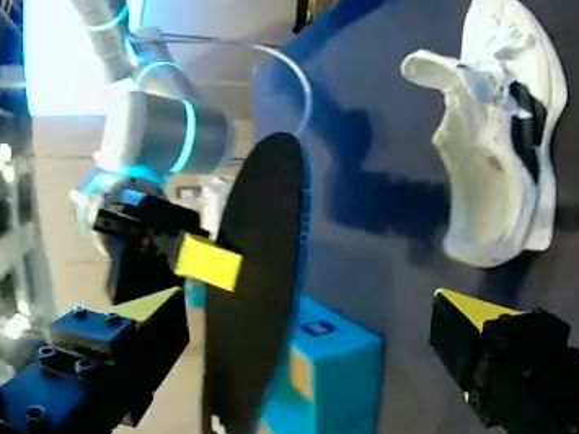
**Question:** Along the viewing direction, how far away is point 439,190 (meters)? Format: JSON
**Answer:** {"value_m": 0.434}

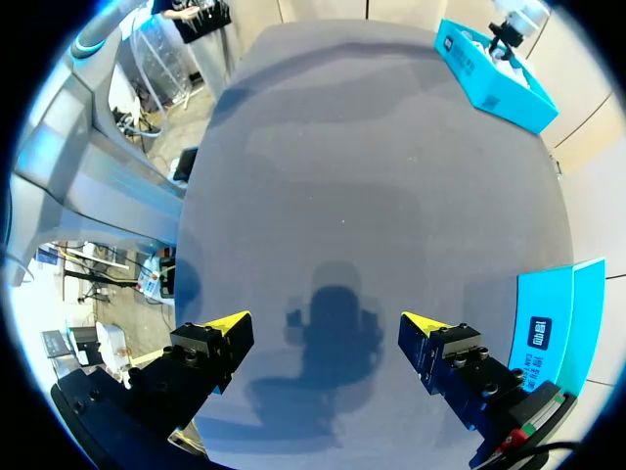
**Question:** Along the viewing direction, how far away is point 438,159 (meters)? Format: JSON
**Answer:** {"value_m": 0.311}

